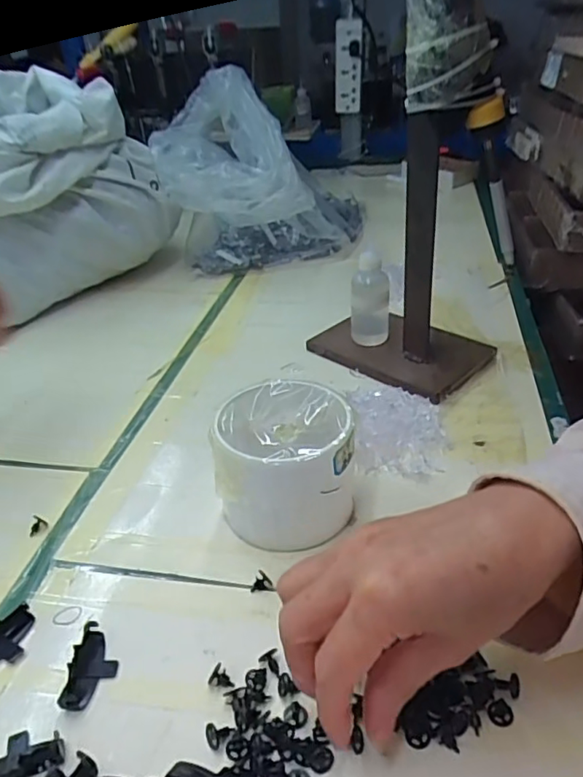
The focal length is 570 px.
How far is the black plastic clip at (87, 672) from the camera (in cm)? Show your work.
Endpoints: (98, 623), (68, 711)
Real size ≈ 4.7 cm
Apparent size = √((98 - 68)² + (711 - 623)²) = 93 px
Depth = focal length × real size / apparent size = 570 × 4.7 / 93 = 28.8 cm
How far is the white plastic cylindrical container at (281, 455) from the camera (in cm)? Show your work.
Endpoints: (281, 379), (281, 551)
Real size ≈ 11.0 cm
Apparent size = 551 - 379 = 172 px
Depth = focal length × real size / apparent size = 570 × 11.0 / 172 = 36.5 cm
